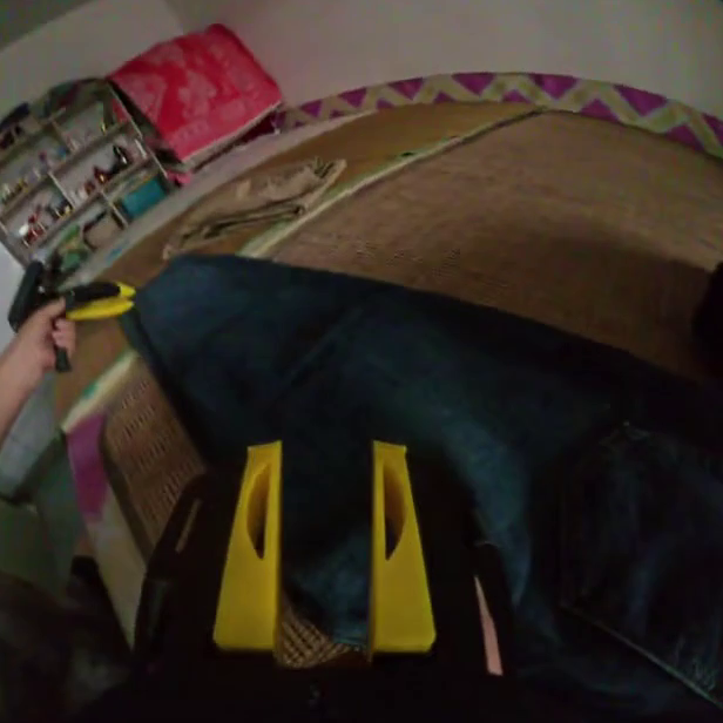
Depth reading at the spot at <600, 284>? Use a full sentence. Seen from the camera, the spot at <600, 284> lies at a depth of 14.6 in.
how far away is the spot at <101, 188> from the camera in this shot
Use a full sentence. Along the camera's viewing axis, the spot at <101, 188> is 83.1 in out.
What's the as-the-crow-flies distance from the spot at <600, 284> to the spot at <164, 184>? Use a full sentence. As the crow flies, the spot at <600, 284> to the spot at <164, 184> is 122.9 in.
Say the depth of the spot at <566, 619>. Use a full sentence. The spot at <566, 619> sits 5.5 in from the camera.
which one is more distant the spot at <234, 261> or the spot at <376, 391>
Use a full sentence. In this photo, of the spot at <234, 261> and the spot at <376, 391>, the more distant one is the spot at <234, 261>.
